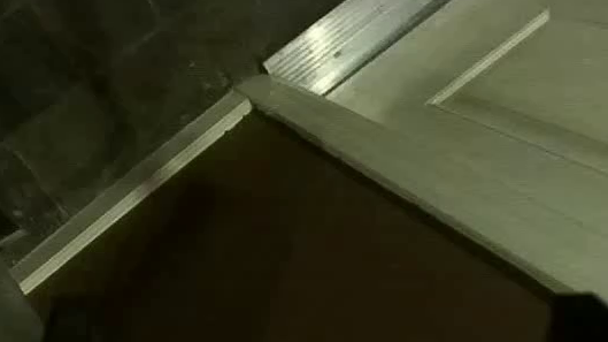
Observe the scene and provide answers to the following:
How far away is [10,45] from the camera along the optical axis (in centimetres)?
118.7

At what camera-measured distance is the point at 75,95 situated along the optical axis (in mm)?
1245

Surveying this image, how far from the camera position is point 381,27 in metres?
1.39

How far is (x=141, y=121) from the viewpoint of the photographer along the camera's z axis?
129.9 centimetres

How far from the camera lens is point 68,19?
1.21 meters

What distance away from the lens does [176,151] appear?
51.53 inches

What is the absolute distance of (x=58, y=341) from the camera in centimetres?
13.0

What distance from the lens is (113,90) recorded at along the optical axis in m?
1.27

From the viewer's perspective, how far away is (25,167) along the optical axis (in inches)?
49.07

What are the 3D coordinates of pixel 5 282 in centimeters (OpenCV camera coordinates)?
(-20.9, 7.8, 56.4)
